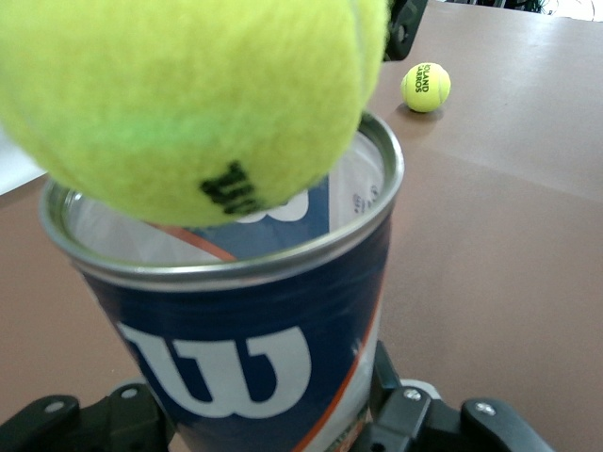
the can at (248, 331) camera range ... 7cm.
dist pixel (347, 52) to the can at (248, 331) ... 6cm.
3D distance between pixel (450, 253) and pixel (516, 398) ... 13cm.
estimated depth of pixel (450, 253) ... 33cm.
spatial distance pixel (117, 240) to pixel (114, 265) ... 5cm.
